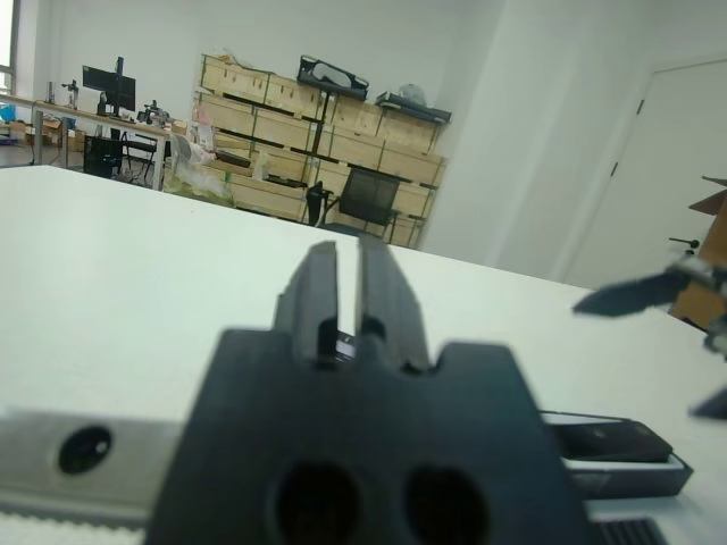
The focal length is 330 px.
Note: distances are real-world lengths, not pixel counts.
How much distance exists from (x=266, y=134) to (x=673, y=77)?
330.5 centimetres

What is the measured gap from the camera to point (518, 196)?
3042mm

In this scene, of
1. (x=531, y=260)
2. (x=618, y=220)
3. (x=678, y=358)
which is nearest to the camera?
(x=678, y=358)

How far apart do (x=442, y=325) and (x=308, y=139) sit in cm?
309.9

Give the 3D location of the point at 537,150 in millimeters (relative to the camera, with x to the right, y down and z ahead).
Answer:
(1672, -1089, 2926)

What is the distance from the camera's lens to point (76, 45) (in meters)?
3.368

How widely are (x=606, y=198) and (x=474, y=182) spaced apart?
1087 millimetres

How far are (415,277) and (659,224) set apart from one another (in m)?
2.786

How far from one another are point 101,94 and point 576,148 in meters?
4.496

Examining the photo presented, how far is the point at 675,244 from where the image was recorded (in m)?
2.199

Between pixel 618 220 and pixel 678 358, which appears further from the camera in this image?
pixel 618 220

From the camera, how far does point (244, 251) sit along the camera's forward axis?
18.16 inches

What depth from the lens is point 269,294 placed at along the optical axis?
0.343 m

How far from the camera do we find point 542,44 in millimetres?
2697

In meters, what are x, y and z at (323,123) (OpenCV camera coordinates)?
(-0.219, -1.406, 3.106)

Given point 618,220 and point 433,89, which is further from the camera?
point 433,89

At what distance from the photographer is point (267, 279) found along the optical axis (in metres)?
0.383

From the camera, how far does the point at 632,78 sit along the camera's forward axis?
2751 millimetres

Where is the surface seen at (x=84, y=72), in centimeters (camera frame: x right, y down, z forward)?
(-254.2, -196.6, 317.4)

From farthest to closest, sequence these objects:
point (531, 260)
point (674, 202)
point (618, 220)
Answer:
point (531, 260) → point (618, 220) → point (674, 202)

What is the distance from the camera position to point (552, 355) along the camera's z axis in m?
0.371

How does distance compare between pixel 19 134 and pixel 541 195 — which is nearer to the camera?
pixel 541 195

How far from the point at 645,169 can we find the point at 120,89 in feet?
15.438
